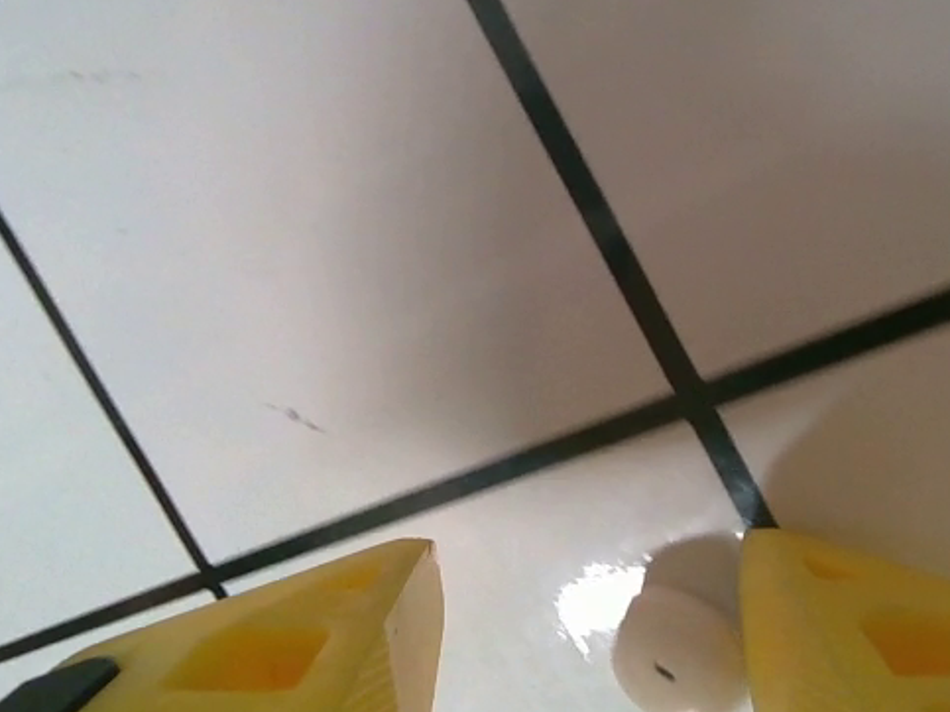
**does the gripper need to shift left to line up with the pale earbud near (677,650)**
No

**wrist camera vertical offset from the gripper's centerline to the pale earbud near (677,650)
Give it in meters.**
0.018 metres down

